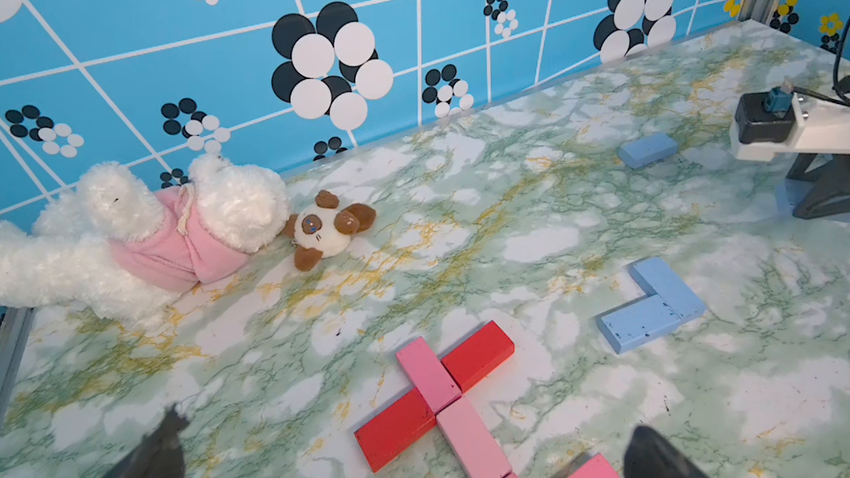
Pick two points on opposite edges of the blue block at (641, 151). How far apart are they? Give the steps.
True span ≈ 6.7 cm
Edges: (621, 159), (673, 140)
Span in the image = sqrt((673 - 621)^2 + (159 - 140)^2) = 55 px
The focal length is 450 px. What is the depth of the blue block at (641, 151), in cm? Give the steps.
Depth = focal length * true span / span in the image = 450 * 6.7 / 55 = 54.8 cm
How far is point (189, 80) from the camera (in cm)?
55.8
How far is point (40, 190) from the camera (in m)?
0.568
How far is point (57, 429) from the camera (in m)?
0.413
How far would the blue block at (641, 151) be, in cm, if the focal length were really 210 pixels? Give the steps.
Depth = focal length * true span / span in the image = 210 * 6.7 / 55 = 25.6 cm
